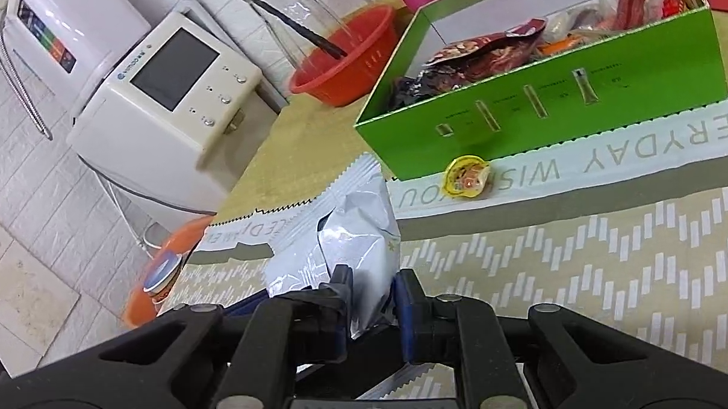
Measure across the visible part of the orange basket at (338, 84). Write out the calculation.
Real size ≈ 14.0 cm
Edges: (311, 95), (393, 27)
Size in the image = √((393 - 311)² + (95 - 27)²) = 107 px
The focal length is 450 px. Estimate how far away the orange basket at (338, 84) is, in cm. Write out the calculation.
Depth = focal length · real size / size in the image = 450 · 14.0 / 107 = 58.9 cm
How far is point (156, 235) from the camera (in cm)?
103.4
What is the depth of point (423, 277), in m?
0.293
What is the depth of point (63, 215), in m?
0.904
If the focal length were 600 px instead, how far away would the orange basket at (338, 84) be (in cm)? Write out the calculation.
Depth = focal length · real size / size in the image = 600 · 14.0 / 107 = 78.5 cm
